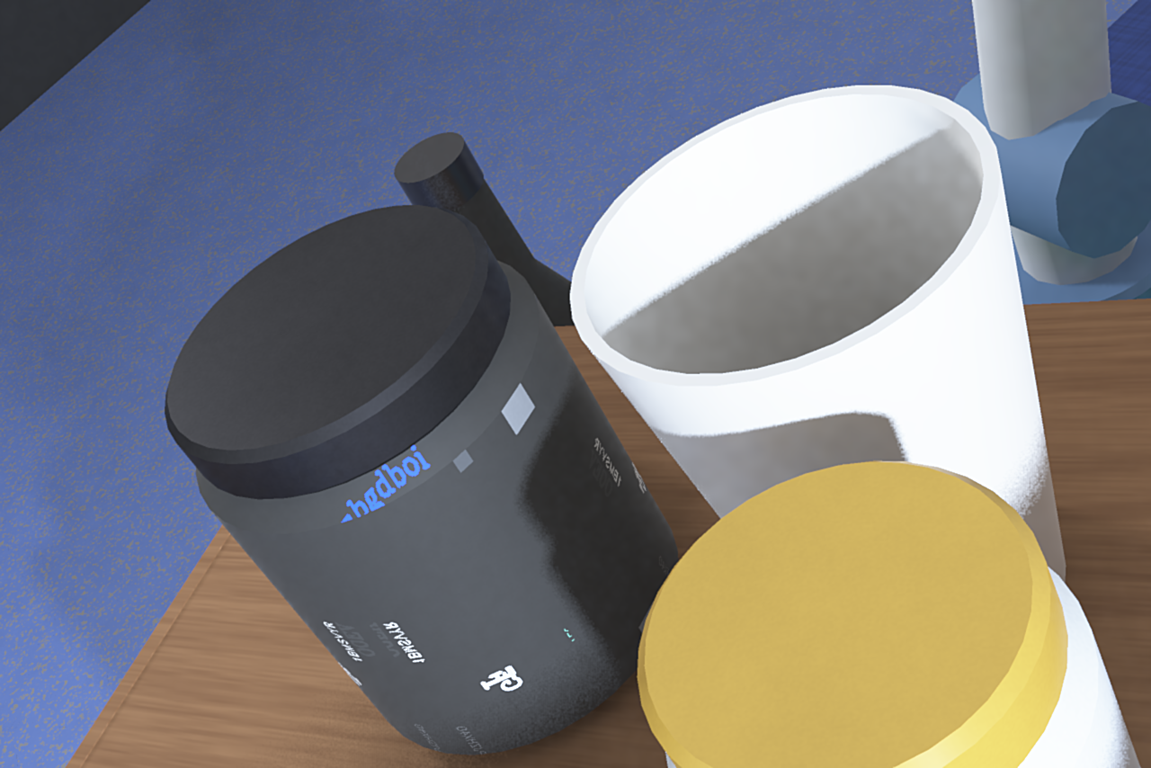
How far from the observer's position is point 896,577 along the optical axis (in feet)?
0.765

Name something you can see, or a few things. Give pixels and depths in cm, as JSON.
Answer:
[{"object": "cup", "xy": [809, 272], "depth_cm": 35.0}]

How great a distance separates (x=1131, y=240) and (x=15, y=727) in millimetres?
1891

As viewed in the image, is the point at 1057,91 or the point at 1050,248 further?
the point at 1050,248

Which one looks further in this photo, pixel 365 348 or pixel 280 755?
pixel 280 755

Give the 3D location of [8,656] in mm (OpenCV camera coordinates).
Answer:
(-842, 405, 2375)

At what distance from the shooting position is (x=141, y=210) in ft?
10.831

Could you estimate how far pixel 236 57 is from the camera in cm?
368.3

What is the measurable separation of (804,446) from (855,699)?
0.071m

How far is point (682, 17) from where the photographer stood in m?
2.919

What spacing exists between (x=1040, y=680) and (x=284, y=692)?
260 mm

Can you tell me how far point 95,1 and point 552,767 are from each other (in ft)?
13.366

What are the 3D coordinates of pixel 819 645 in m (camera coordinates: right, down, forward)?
(0.035, 0.038, 0.230)

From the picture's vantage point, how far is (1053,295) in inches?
31.73

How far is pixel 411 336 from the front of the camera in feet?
1.071

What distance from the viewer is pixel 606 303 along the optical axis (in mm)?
319

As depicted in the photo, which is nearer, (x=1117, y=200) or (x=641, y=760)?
(x=641, y=760)

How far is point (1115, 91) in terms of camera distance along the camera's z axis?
962 millimetres
